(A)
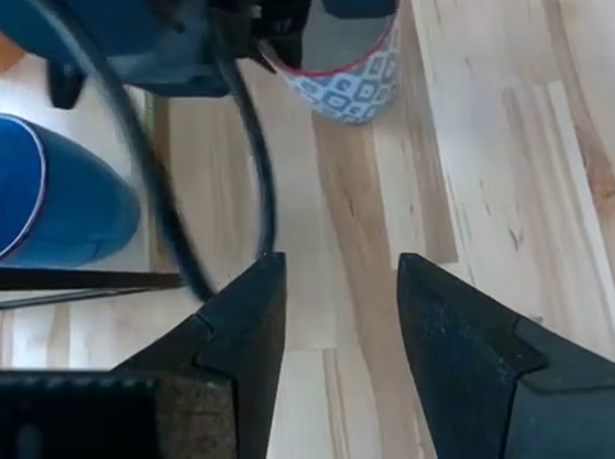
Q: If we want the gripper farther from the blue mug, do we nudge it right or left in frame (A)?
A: right
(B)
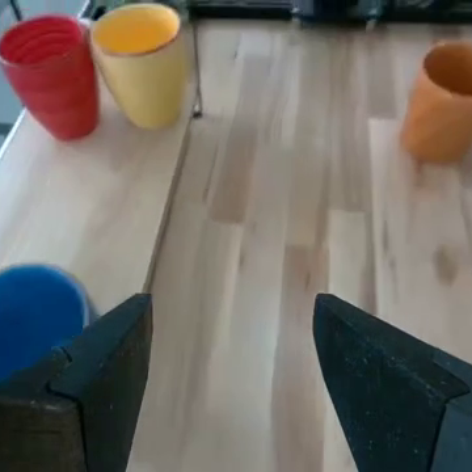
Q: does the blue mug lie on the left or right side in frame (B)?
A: left
